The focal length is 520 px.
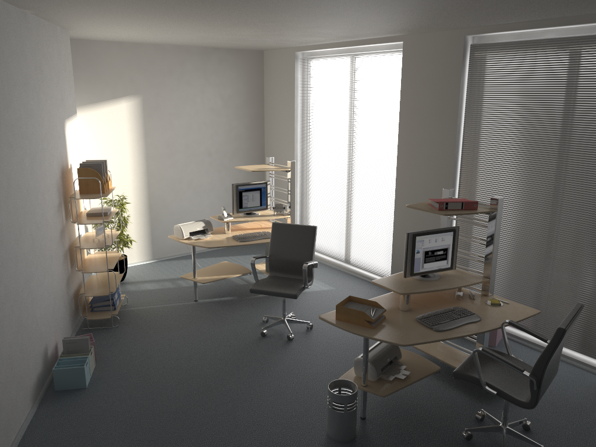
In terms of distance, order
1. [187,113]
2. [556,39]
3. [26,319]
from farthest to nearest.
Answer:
[187,113]
[556,39]
[26,319]

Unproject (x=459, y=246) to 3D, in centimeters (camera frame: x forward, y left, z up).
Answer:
(558, -175, -25)

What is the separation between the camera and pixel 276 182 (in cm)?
809

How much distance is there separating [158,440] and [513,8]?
160 inches

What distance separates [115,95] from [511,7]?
488 cm

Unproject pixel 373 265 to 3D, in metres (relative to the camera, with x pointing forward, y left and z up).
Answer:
(6.70, -0.98, -0.55)

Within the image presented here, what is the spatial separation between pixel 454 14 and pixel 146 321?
4.19m

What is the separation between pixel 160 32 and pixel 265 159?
3.03 meters

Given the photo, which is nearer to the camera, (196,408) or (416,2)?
(416,2)

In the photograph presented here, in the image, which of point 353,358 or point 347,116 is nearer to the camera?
point 353,358

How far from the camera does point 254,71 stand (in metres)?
7.83

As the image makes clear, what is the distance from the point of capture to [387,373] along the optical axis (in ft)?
13.0

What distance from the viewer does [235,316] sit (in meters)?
5.63

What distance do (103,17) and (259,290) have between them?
280 cm

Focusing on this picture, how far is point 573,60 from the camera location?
4.38 m

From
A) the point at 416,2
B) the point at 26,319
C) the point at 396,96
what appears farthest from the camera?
the point at 396,96

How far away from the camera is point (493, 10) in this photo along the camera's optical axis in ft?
13.0

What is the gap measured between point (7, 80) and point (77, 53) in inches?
114

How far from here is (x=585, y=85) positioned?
434 cm

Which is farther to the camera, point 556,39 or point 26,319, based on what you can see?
point 556,39

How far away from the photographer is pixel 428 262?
4.19 meters

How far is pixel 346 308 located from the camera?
3.78m

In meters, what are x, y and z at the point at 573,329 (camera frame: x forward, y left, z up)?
(4.71, -2.51, -0.97)
